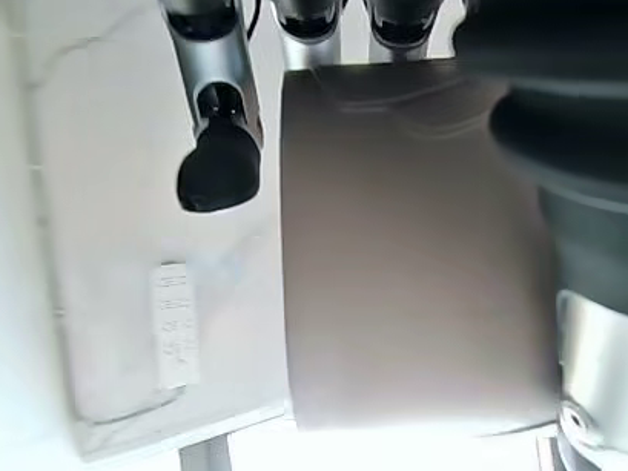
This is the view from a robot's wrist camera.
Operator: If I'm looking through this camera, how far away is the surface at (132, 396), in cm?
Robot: About 83.4 centimeters from the camera.
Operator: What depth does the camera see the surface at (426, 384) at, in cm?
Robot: The depth is 8.2 centimeters.
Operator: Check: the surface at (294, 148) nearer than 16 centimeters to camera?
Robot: Yes
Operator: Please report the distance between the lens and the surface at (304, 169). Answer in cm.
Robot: It's roughly 9.1 centimeters from the lens.
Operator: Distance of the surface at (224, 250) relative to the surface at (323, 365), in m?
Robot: Roughly 0.794 meters in a straight line.
